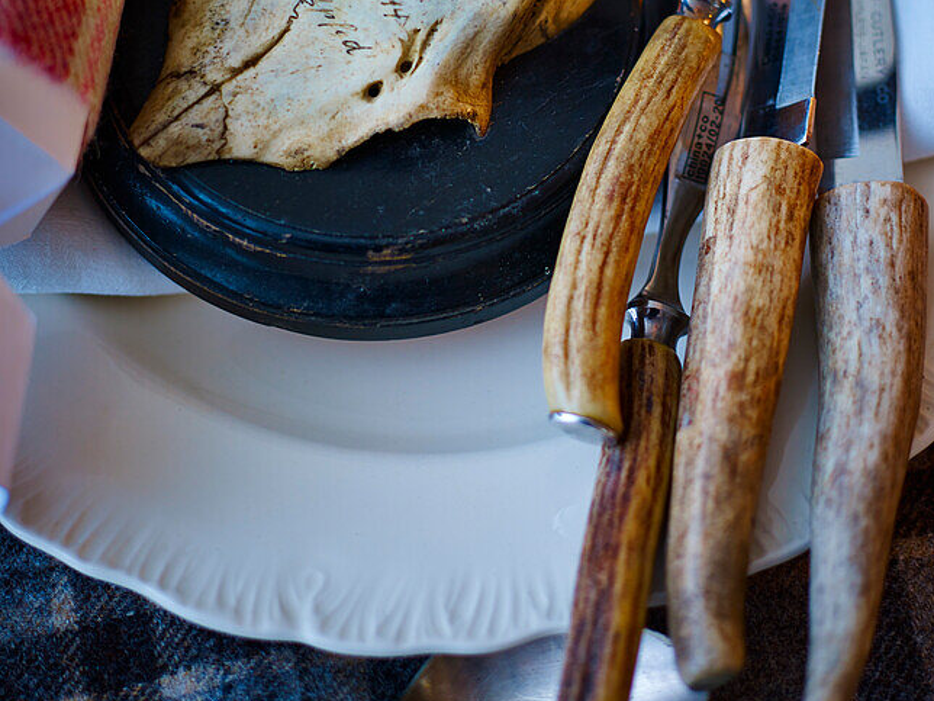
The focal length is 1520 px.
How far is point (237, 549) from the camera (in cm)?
33.6
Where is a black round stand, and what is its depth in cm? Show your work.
Pixel: (390, 189)
Endpoints: (112, 74), (567, 198)
Span in the image = √((567 - 112)² + (198 - 74)²) = 472 px
Real span ≈ 11.1 cm
Depth = focal length × real span / span in the image = 1520 × 11.1 / 472 = 35.7 cm
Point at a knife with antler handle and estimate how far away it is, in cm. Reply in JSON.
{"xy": [856, 282], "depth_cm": 32.7}
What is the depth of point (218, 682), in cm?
34.1
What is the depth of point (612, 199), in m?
0.329
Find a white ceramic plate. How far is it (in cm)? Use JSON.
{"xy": [461, 410], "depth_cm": 36.8}
